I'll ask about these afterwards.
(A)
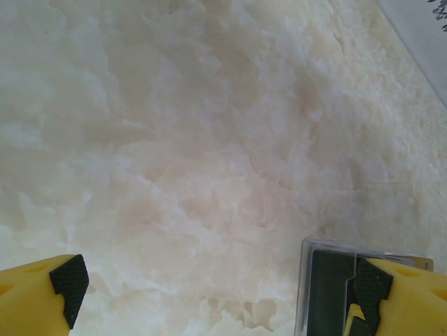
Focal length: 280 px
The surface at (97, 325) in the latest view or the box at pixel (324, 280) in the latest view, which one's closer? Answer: surface at (97, 325) in the latest view
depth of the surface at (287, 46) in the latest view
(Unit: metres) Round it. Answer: 0.28
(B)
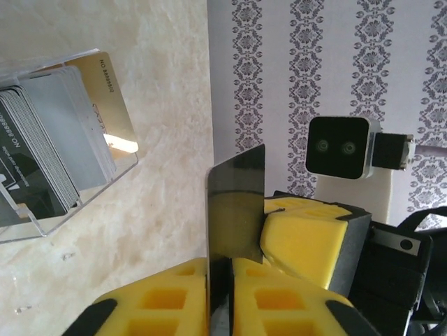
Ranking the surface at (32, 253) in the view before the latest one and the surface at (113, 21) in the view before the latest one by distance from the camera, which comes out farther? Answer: surface at (113, 21) in the view before the latest one
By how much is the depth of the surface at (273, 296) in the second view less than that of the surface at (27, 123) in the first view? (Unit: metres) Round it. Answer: 0.08
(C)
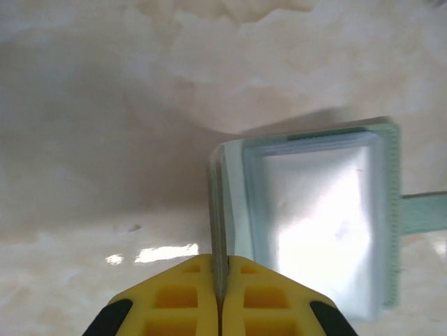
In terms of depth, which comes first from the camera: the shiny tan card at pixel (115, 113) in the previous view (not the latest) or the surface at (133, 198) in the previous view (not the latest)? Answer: shiny tan card at pixel (115, 113) in the previous view (not the latest)
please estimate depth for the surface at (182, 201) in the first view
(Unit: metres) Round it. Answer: 0.21
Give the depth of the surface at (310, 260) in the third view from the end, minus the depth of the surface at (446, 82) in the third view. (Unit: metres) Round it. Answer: 0.13
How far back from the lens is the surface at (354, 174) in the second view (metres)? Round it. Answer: 0.18
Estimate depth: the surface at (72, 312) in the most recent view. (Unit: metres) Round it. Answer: 0.14
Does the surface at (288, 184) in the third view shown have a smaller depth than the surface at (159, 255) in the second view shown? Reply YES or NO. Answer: YES
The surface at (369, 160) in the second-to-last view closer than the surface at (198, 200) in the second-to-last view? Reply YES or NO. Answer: YES
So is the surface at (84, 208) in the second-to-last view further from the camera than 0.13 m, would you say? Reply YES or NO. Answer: YES
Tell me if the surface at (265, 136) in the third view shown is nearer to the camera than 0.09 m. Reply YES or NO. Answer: NO
